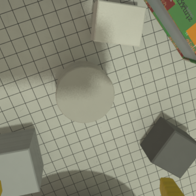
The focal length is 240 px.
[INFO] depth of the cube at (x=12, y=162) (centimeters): 19.9
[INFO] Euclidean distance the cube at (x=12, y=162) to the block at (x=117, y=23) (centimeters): 14.0
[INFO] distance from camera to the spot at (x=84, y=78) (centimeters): 19.7
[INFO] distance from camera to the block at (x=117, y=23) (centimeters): 19.2
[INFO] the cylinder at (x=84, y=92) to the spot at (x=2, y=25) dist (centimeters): 9.0
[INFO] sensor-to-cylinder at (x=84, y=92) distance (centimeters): 20.1
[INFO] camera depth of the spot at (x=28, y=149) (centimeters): 19.8
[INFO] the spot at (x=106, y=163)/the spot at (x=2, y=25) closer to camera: spot at (x=2, y=25)
